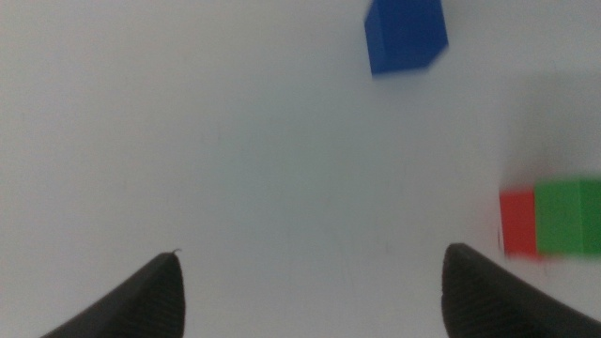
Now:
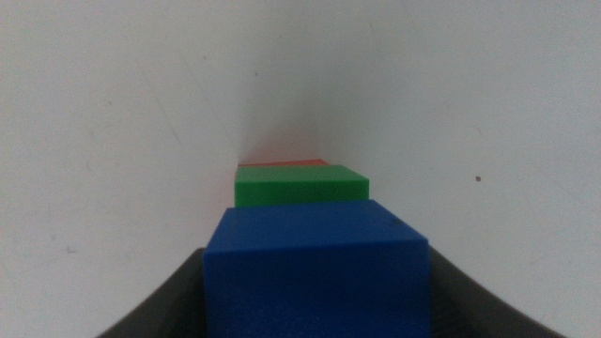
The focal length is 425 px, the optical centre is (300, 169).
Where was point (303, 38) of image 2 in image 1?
[542, 104]
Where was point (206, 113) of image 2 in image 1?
[480, 151]
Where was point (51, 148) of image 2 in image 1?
[383, 172]
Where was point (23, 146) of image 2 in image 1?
[366, 170]
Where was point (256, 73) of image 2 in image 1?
[512, 126]
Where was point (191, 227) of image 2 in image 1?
[469, 229]
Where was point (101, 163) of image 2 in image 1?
[413, 182]
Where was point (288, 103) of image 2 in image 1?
[534, 146]
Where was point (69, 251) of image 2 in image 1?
[389, 241]
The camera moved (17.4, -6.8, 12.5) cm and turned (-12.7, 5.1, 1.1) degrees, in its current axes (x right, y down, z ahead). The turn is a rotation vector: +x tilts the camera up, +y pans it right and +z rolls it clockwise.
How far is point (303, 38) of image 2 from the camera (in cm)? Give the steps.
Same point in image 1: (542, 104)
Lens distortion: small
With the camera's turn undone = (542, 104) rotated by (12.7, -5.1, -1.1) degrees = (505, 4)
Shift in x = 505 − 303 = 202 px
Pixels from centre = 505 − 300 = 205 px
Depth = (focal length × move right − pixels from centre × move ahead) / shift = (425 × 17.4 − 205 × 12.5) / 202 = (7395 − 2562.5) / 202 = 4832.5 / 202 = 23.9 cm
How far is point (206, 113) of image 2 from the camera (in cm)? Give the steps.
Same point in image 1: (480, 151)
Lens distortion: small
With the camera's turn undone = (480, 151) rotated by (12.7, -5.1, -1.1) degrees = (441, 53)
Shift in x = 441 − 206 = 235 px
Pixels from centre = 441 − 300 = 141 px
Depth = (focal length × move right − pixels from centre × move ahead) / shift = (425 × 17.4 − 141 × 12.5) / 235 = (7395 − 1762.5) / 235 = 5632.5 / 235 = 24.0 cm
